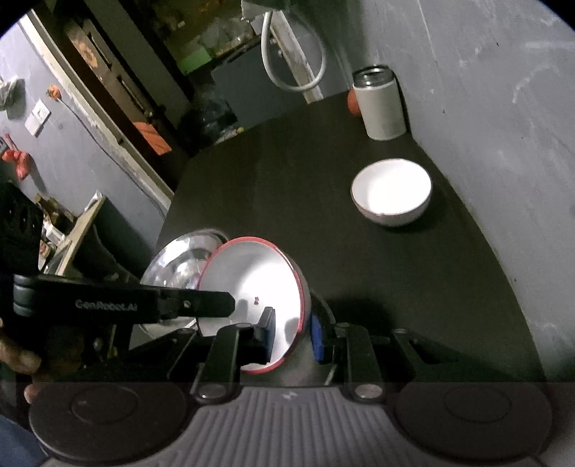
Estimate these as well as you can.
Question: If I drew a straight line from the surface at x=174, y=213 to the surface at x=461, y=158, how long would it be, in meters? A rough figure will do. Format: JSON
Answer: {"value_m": 0.50}

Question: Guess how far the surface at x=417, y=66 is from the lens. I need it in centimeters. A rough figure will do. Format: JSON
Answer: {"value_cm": 22}

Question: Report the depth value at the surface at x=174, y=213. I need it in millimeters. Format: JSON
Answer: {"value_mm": 505}

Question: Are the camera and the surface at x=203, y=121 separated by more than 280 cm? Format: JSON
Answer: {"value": false}

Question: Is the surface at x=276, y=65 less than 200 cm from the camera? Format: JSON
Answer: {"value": true}

